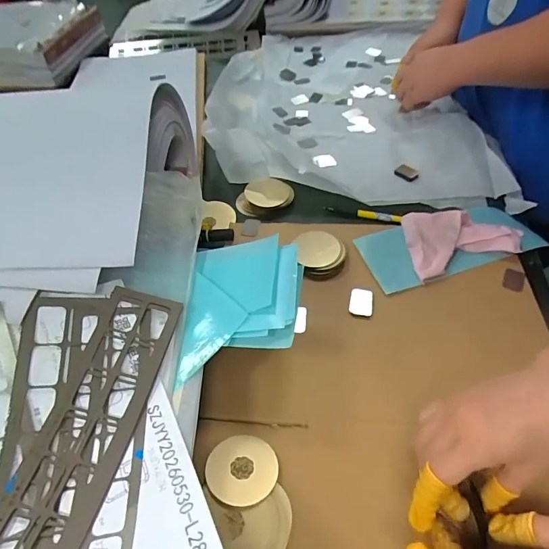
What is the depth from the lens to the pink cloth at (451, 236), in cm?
48.9
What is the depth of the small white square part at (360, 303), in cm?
44.9
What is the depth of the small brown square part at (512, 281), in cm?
46.3
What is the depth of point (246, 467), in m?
0.34
